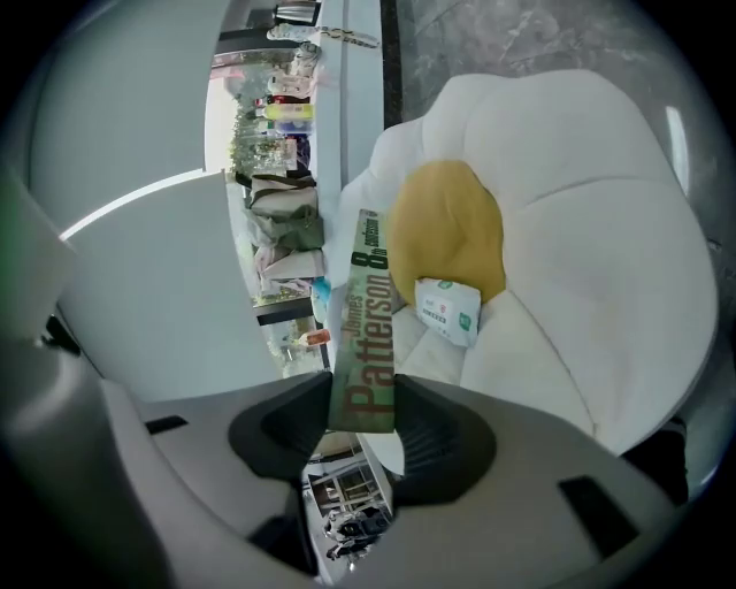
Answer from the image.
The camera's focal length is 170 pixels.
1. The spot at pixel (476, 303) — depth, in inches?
Approx. 9.9 inches
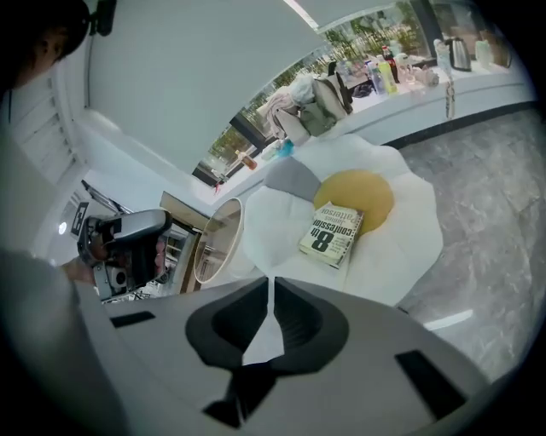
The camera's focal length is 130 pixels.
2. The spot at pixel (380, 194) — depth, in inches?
Approx. 16.9 inches
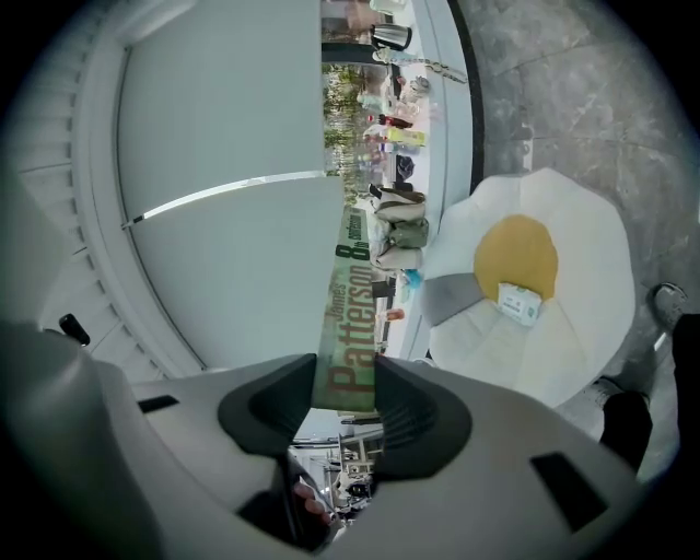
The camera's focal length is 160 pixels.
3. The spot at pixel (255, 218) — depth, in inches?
Approx. 34.9 inches
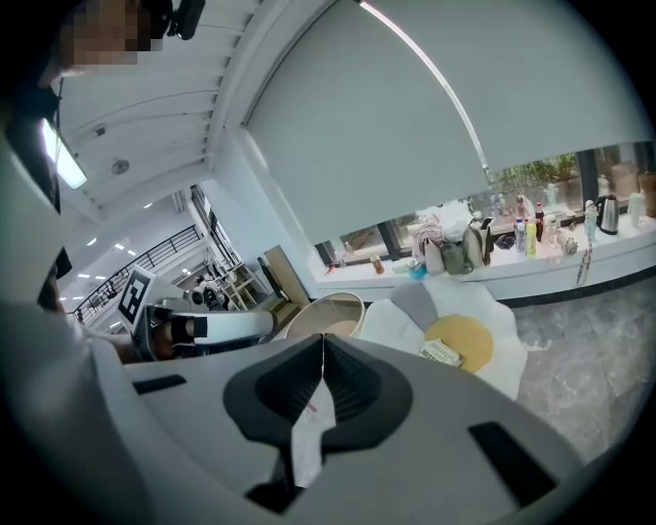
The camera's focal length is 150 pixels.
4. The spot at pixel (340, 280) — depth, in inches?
Approx. 63.7 inches
